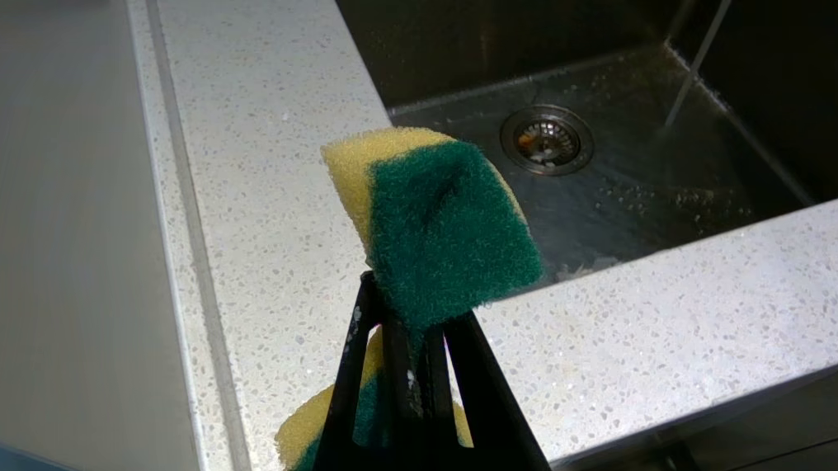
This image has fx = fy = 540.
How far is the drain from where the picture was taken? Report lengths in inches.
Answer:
26.9
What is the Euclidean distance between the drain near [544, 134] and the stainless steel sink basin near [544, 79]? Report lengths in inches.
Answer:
3.6
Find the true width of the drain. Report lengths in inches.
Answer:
4.5
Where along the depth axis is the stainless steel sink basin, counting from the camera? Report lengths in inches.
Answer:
28.2
